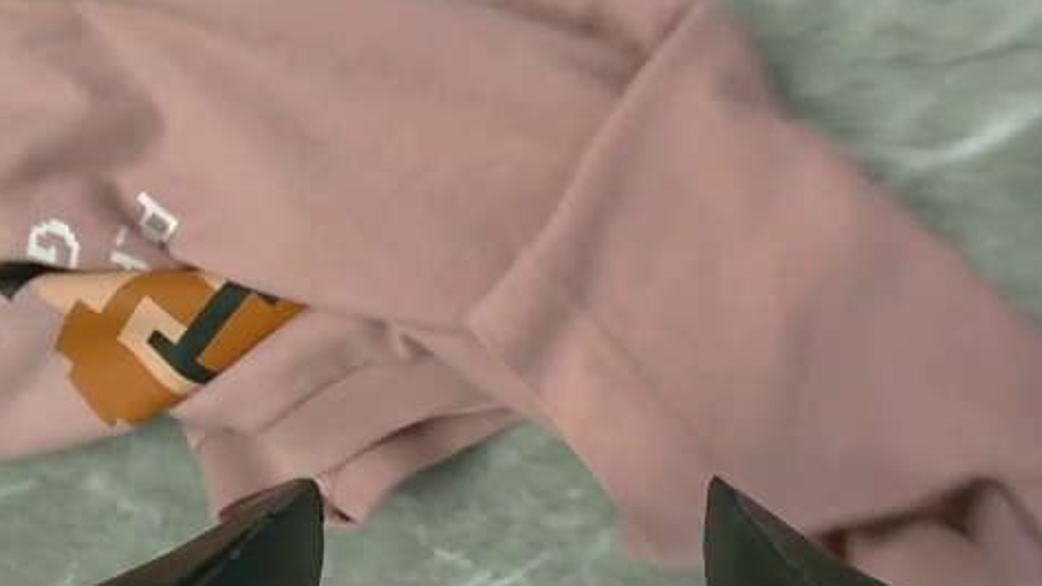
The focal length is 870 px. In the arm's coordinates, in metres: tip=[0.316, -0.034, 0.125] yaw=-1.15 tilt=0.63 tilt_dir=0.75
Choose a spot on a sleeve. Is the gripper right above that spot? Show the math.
Sleeve: pixel (809, 380)
Going straight down, the gripper lands at: (583, 397)
Error right in the picture ≈ 0.054 m
Error up in the picture ≈ 0.001 m
Picture right, in the arm's axes = (cos(yaw), sin(yaw)) = (cos(-1.15), sin(-1.15)) = (0.408, -0.913)
Picture up, in the arm's axes = (-sin(yaw), cos(yaw)) = (0.913, 0.408)
Move = error right * picture right + error up * picture up = 0.054 * (0.408, -0.913) + 0.001 * (0.913, 0.408) = (0.023, -0.049) m
Target = tip + move = (0.316, -0.034) + (0.023, -0.049) = (0.339, -0.083) m
Distance to move = sqrt(0.023^2 + (-0.049)^2) = 0.054 m
Lined up (within 0.02 m)? 0.054 >= 0.02, so no
